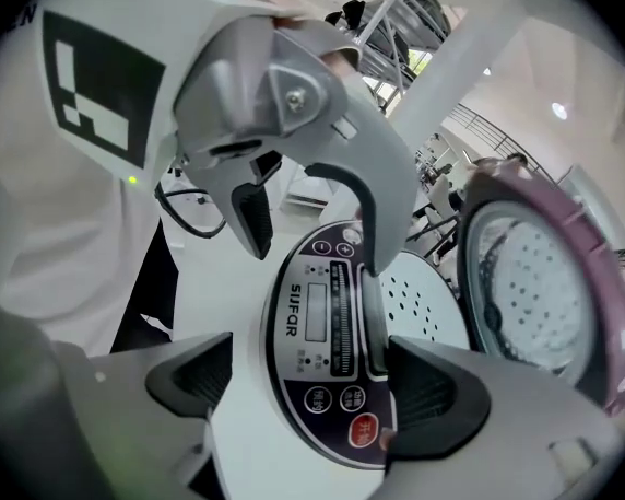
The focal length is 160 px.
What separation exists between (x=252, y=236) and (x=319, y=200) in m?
1.838

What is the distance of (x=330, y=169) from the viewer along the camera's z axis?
0.260ft

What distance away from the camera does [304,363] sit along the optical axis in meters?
0.084

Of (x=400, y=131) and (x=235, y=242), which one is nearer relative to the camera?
(x=235, y=242)

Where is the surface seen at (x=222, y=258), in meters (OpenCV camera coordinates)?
(-0.181, 0.017, 0.305)

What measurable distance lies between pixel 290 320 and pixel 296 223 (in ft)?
5.539

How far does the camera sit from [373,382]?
8.0 cm

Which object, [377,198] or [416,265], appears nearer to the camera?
[377,198]

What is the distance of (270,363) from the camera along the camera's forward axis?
0.274 ft

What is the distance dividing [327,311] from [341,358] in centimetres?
3.1

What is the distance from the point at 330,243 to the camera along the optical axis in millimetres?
143

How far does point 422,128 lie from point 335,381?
1.383 metres

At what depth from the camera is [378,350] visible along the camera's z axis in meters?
0.092

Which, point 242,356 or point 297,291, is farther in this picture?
point 242,356

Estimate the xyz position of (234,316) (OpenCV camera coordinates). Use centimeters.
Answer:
(-13.4, 11.4, 25.4)

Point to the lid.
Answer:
[566,287]

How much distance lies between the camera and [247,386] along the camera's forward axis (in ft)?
0.653

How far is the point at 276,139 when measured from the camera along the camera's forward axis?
7.2 centimetres
